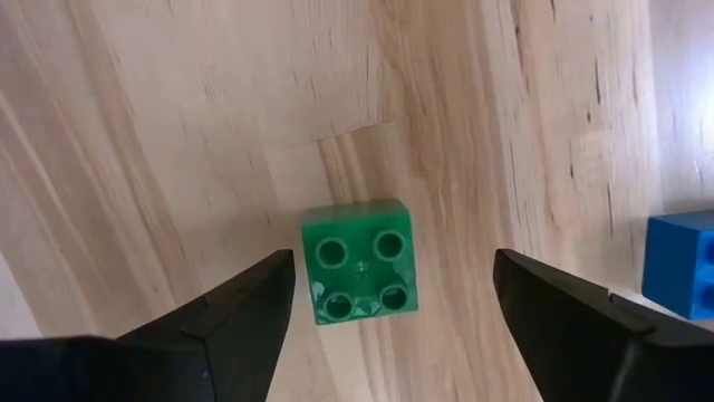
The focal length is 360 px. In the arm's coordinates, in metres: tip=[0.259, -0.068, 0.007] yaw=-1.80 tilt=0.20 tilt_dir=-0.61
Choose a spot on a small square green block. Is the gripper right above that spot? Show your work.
Small square green block: pixel (359, 262)
Spot straight below the gripper: (399, 261)
Error right in the picture ≈ -0.011 m
Error up in the picture ≈ -0.001 m
Picture right, in the arm's axes = (cos(yaw), sin(yaw)) = (cos(-1.80), sin(-1.80)) = (-0.227, -0.974)
Picture up, in the arm's axes = (-sin(yaw), cos(yaw)) = (0.974, -0.227)
Move = error right · picture right + error up · picture up = -0.011 · (-0.227, -0.974) + (-0.001) · (0.974, -0.227) = (0.002, 0.011) m
Goal = tip + move = (0.259, -0.068) + (0.002, 0.011) = (0.261, -0.057) m
Distance to move = √(0.002² + 0.011²) = 0.011 m
Lined up (within 0.02 m)? 0.011 < 0.02, so yes
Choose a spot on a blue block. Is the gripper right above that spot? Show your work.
Blue block: pixel (682, 262)
Spot straight below the gripper: (399, 261)
Error right in the picture ≈ 0.102 m
Error up in the picture ≈ -0.006 m
Picture right, in the arm's axes = (cos(yaw), sin(yaw)) = (cos(-1.80), sin(-1.80)) = (-0.227, -0.974)
Picture up, in the arm's axes = (-sin(yaw), cos(yaw)) = (0.974, -0.227)
Move = error right · picture right + error up · picture up = 0.102 · (-0.227, -0.974) + (-0.006) · (0.974, -0.227) = (-0.029, -0.098) m
Goal = tip + move = (0.259, -0.068) + (-0.029, -0.098) = (0.230, -0.166) m
Distance to move = √((-0.029)² + (-0.098)²) = 0.102 m
Lined up (within 0.02 m)? 0.102 ≥ 0.02, so no
